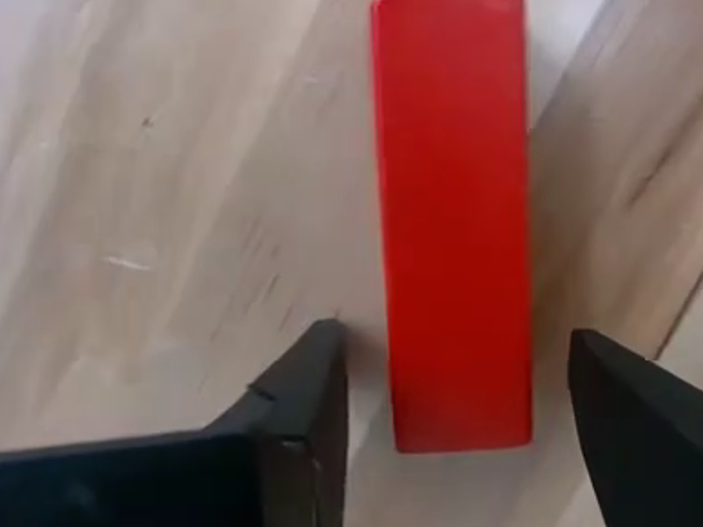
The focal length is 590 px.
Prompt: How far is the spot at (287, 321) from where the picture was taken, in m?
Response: 0.109 meters

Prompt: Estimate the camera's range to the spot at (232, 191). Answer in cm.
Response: 10.6 centimeters

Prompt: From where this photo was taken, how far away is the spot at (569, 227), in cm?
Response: 10.0 centimeters

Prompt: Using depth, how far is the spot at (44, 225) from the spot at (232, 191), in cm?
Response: 3.3 centimeters

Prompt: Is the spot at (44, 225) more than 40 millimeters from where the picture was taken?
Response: Yes

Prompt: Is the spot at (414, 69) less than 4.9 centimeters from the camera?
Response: No

